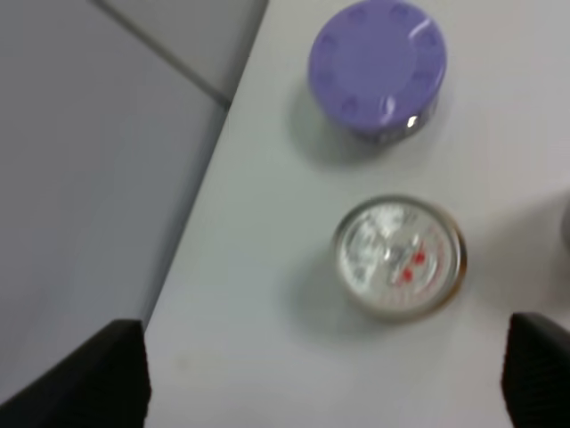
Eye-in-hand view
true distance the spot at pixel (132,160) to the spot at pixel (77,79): 62 millimeters
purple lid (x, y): (376,65)
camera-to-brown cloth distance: not found
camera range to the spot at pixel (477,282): 312 millimeters
